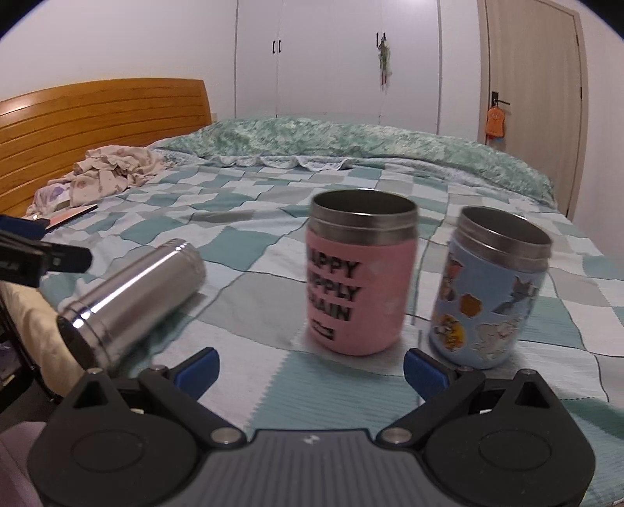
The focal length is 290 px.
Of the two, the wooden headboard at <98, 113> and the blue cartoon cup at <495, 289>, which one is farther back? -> wooden headboard
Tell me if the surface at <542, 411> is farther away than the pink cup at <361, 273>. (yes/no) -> no
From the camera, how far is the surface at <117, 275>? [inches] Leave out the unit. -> 8.4
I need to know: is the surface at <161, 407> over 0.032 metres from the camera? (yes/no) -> yes
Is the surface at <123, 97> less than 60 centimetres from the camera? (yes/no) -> no
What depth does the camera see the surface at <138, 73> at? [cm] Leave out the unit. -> 123.6
